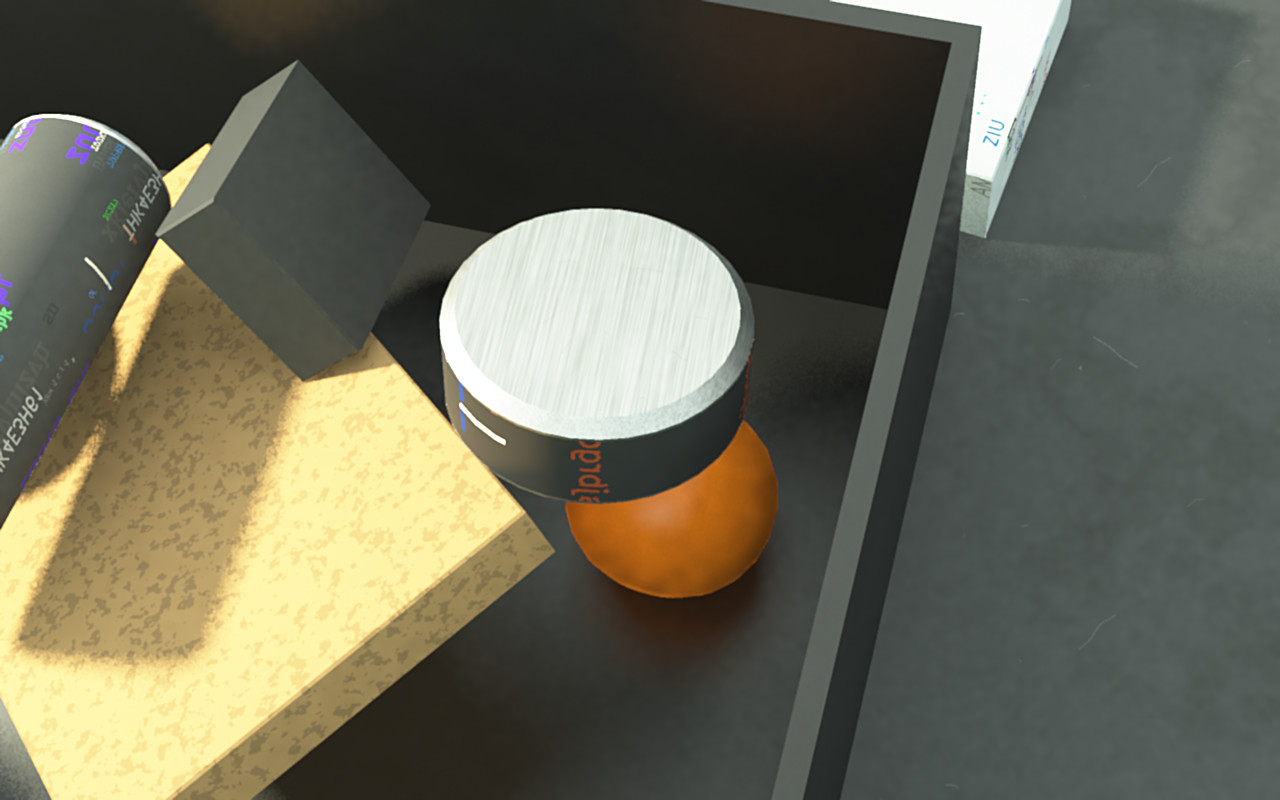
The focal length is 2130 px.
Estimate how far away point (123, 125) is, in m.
0.768
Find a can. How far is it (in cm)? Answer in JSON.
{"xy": [596, 355], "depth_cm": 56.1}
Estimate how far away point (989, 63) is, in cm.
73.9
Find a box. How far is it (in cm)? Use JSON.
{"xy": [297, 222], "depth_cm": 60.9}
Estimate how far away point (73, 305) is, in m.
0.596
